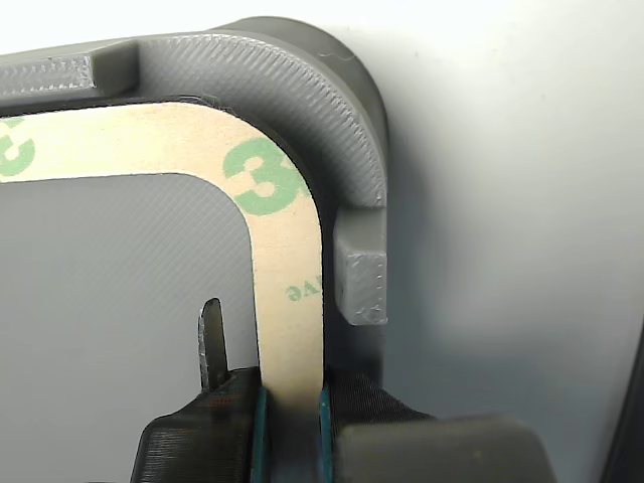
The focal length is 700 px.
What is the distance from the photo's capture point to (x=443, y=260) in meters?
0.18

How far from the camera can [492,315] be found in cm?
18.8

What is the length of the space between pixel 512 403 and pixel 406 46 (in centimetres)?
10.9

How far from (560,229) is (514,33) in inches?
2.12

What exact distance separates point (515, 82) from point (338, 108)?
68 millimetres

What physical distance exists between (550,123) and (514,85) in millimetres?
14

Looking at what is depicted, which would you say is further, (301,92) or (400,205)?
(400,205)

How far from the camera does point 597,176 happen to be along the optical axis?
0.555 ft

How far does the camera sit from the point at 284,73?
0.11 metres

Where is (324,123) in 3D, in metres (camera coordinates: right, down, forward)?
(-0.002, -0.022, 0.114)

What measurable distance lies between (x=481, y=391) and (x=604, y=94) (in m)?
0.09

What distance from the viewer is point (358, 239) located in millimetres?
105

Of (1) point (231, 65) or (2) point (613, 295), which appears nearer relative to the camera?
(1) point (231, 65)

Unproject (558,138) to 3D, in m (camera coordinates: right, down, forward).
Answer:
(0.057, -0.030, 0.166)

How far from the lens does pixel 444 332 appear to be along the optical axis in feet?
0.63

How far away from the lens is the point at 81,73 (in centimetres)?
9.4

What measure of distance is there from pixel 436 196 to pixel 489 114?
2.6cm

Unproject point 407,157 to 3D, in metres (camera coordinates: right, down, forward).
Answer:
(0.018, -0.025, 0.171)

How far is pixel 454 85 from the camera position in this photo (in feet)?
0.53

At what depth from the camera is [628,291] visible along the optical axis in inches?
7.15

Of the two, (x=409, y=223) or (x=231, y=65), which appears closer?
(x=231, y=65)
